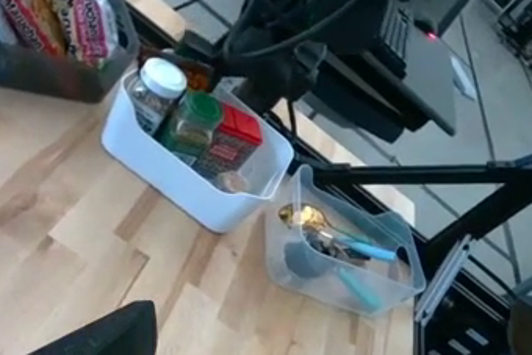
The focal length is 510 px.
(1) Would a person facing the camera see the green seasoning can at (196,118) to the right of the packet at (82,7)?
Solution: no
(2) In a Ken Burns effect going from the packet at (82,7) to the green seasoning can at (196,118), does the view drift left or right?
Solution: right
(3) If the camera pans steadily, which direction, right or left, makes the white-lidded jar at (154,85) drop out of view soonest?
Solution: right
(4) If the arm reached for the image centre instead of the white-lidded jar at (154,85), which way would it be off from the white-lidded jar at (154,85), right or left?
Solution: right
